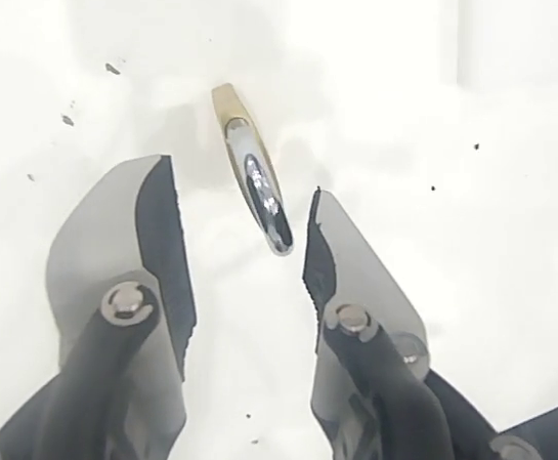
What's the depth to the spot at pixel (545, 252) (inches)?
9.0 inches
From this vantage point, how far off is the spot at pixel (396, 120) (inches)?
7.3 inches
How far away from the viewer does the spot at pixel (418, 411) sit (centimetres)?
7.7 centimetres
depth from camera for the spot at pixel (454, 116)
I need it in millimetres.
188 millimetres
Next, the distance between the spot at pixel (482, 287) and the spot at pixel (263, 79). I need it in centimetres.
14.2 centimetres
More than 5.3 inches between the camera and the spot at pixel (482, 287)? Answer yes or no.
yes
